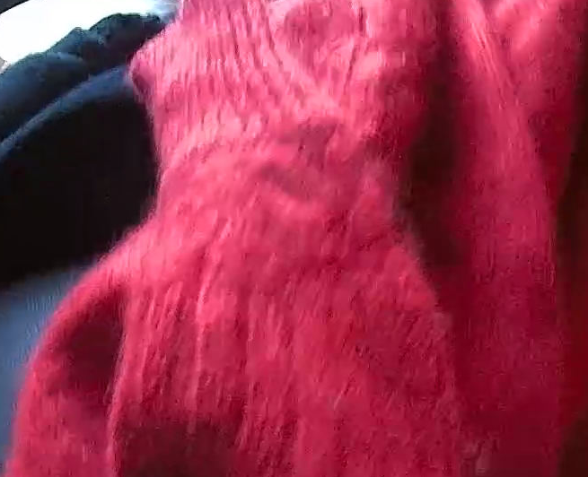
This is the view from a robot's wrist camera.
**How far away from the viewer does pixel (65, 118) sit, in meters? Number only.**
0.23

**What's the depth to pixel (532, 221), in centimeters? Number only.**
11

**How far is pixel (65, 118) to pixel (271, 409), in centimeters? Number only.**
19

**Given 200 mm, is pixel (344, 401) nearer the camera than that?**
Yes

